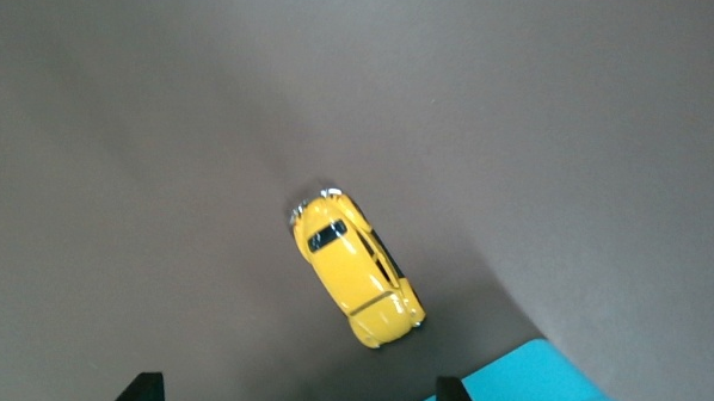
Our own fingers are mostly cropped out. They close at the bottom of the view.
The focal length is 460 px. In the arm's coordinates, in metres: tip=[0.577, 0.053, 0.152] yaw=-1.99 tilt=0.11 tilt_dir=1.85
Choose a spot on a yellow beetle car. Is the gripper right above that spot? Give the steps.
Yellow beetle car: at (336, 239)
Where the gripper would land: (332, 276)
Error right in the image ≈ 0.004 m
Error up in the image ≈ 0.024 m
Image right, in the arm's axes = (cos(yaw), sin(yaw)) = (cos(-1.99), sin(-1.99)) = (-0.407, -0.913)
Image up, in the arm's axes = (-sin(yaw), cos(yaw)) = (0.913, -0.407)
Move = error right × image right + error up × image up = 0.004 × (-0.407, -0.913) + 0.024 × (0.913, -0.407) = (0.020, -0.013) m
Target = tip + move = (0.577, 0.053) + (0.020, -0.013) = (0.597, 0.040) m
Length of the move = √(0.020² + (-0.013)²) = 0.024 m
Lined up (within 0.02 m)? 0.024 ≥ 0.02, so no
